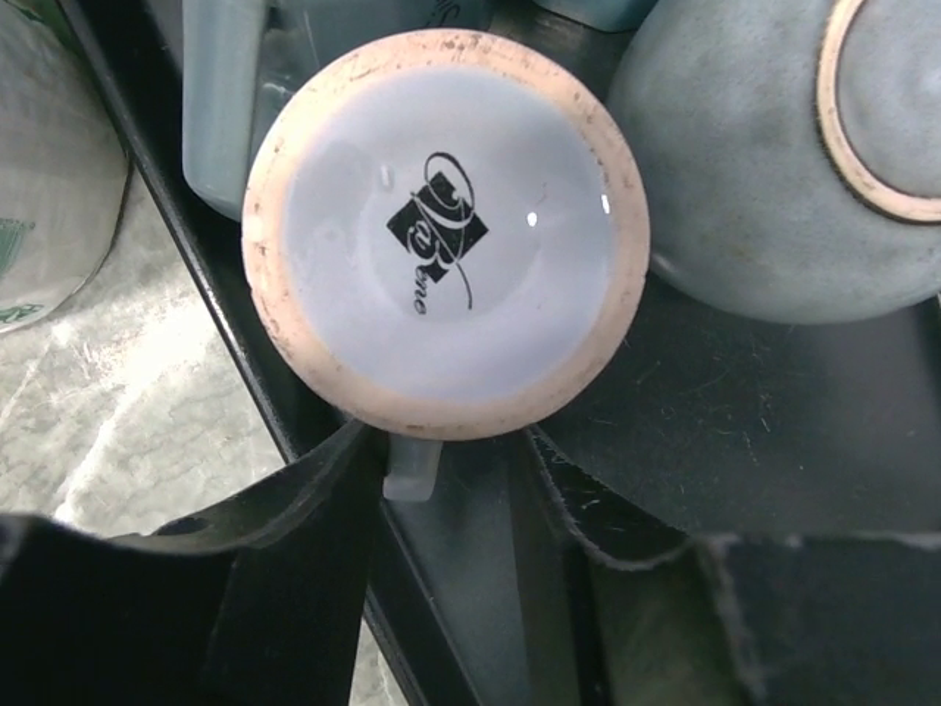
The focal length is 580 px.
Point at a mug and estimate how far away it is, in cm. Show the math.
Position in the image: (446, 231)
Opposite edges: (332, 65), (560, 406)
Size in pixels = sqrt((560 - 332)^2 + (406 - 65)^2) = 410 px
Physical size ≈ 6.6 cm
Distance from the camera = focal length * physical size / size in pixels = 580 * 6.6 / 410 = 9.3 cm
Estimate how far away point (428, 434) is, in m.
0.100
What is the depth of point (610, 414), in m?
0.200
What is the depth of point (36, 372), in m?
0.182
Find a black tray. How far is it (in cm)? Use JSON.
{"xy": [740, 427], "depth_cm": 20.5}
